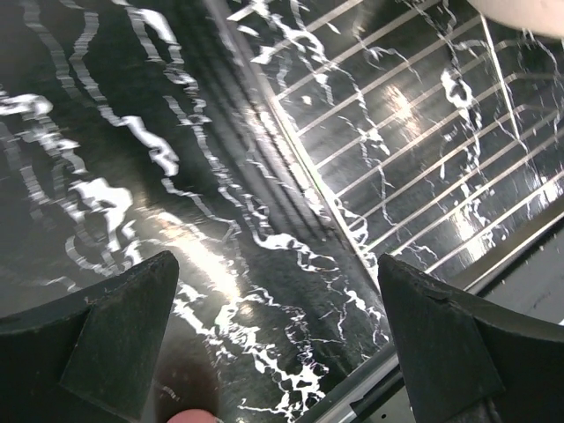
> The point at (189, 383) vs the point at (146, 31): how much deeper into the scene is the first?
Depth difference is 7.7 centimetres.
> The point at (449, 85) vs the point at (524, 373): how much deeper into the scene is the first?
Depth difference is 25.3 centimetres.
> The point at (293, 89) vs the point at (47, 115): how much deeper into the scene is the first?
Depth difference is 4.3 centimetres.
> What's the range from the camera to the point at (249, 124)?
It's about 27.3 centimetres away.
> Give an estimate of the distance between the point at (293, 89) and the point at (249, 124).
Roughly 4.5 centimetres in a straight line.
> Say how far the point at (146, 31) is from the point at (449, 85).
Straight line: 26.1 centimetres.
